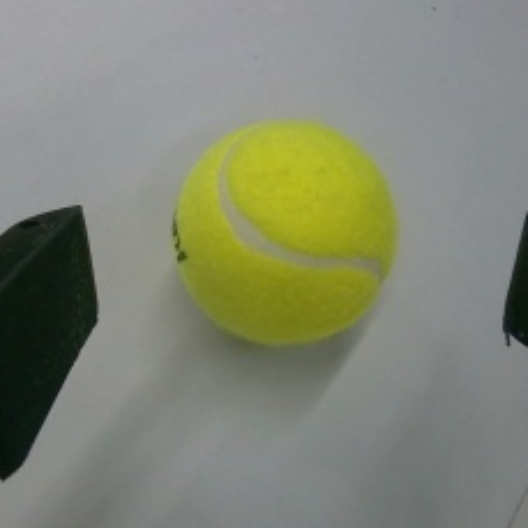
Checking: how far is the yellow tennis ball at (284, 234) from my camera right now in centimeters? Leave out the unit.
12.3
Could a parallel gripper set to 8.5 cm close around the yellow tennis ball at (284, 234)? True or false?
True
